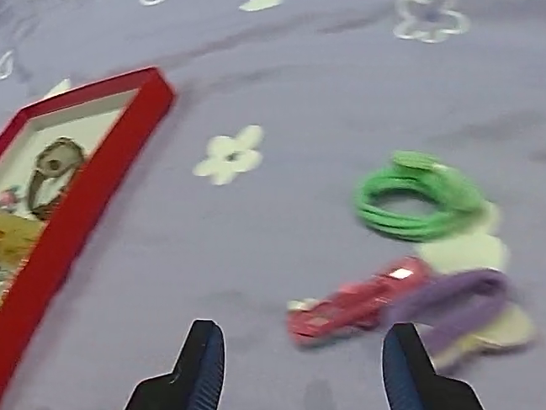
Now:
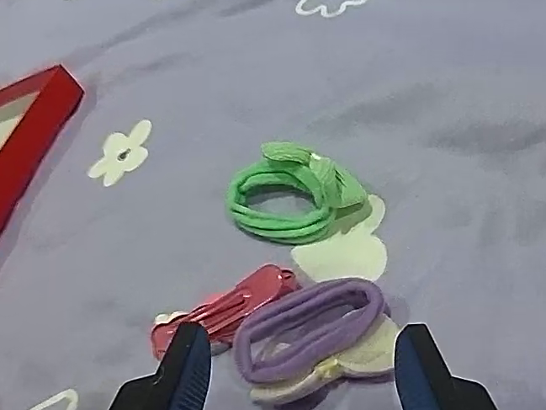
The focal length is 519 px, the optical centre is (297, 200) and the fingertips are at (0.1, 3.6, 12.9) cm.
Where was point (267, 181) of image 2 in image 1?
[396, 185]
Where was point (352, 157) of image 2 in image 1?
[470, 168]
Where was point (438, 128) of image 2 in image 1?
[542, 146]
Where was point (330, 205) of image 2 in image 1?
[455, 208]
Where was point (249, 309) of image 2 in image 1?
[389, 296]
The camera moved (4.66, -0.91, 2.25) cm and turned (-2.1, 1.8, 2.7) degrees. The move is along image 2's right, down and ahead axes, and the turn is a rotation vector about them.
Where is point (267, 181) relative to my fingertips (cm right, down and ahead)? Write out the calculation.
Match in image 1: (396, 185)
Lens distortion: small
Without the rotation = (396, 185) rotated by (2.1, -1.8, -2.7) degrees = (378, 162)
Shift in x = 378 - 267 = 111 px
Pixels from centre = 378 - 297 = 81 px
Depth = (focal length × move right - pixels from centre × move ahead) / shift = (519 × 4.66 - 81 × 2.25) / 111 = (2418.54 - 182.25) / 111 = 2236.29 / 111 = 20.1 cm
Right of the camera = (x - centre x) × depth / focal length = (267 - 297) × 20.1 / 519 = -1.2 cm
Down from the camera = (y - centre y) × depth / focal length = (181 - 200) × 20.1 / 519 = -0.7 cm
Offset = (right, down, depth) - fingertips = (-1.2, -0.7, 20.1) - (0.1, 3.6, 12.9) = (-1.3, -4.3, 7.2) cm
Between the fingers? no
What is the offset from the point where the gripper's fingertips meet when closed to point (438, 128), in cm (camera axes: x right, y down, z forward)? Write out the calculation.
Match in image 1: (542, 146)
Lens distortion: too large to triangulate
Depth ≈ 18.9 cm
Right of the camera ≈ 5.3 cm
Down from the camera ≈ -2.7 cm
Offset = (right, down, depth) - fingertips = (5.3, -2.7, 18.9) - (0.1, 3.6, 12.9) = (5.2, -6.3, 6.0) cm
Between the fingers? no
